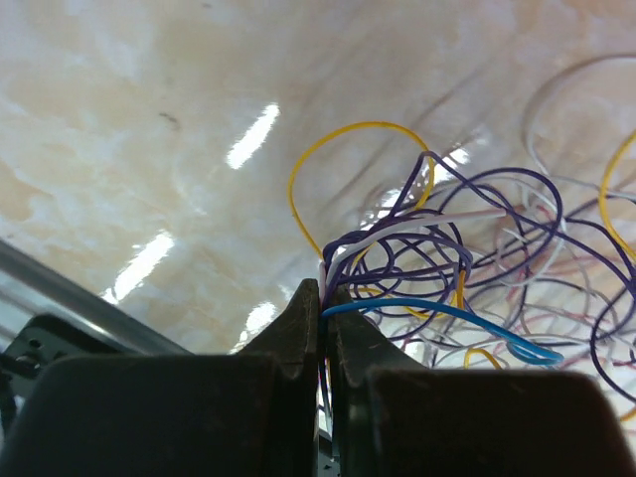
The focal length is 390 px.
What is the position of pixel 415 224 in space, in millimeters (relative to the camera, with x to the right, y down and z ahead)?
(44, -7, 186)

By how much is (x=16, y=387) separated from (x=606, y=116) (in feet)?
1.191

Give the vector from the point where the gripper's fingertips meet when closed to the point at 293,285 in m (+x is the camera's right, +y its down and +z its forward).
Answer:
(-0.017, 0.007, 0.066)

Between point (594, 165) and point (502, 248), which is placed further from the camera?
point (502, 248)

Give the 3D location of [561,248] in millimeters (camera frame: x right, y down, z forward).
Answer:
(126, 5, 202)

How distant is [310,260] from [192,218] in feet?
0.209

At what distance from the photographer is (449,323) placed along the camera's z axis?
0.229 m

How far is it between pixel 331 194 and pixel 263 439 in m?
0.157

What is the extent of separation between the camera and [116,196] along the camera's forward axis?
0.611ft

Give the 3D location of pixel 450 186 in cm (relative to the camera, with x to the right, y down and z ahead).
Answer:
(6.0, -2.5, 18.4)

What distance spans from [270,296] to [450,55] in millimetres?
148

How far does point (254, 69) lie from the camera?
0.514 ft

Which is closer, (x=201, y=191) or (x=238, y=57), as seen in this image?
(x=238, y=57)

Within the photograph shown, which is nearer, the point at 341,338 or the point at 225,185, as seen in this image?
the point at 341,338

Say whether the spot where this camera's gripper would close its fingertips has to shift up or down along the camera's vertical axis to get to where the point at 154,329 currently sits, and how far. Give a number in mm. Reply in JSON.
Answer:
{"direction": "down", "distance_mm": 35}

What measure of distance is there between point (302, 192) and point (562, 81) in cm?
12.0

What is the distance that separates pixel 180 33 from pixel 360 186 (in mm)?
98

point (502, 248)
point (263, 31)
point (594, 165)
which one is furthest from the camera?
point (502, 248)

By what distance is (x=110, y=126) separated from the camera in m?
0.169

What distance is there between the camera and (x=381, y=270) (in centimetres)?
20.4

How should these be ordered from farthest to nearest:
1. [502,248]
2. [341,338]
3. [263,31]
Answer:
[502,248] → [263,31] → [341,338]

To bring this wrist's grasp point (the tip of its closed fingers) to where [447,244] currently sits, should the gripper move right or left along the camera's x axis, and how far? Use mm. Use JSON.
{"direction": "right", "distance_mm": 61}

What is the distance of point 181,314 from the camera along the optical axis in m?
0.226

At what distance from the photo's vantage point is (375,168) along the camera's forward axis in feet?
0.588

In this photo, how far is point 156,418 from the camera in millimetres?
31

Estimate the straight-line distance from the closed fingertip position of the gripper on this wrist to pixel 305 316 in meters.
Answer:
0.047

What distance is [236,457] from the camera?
0.029 metres
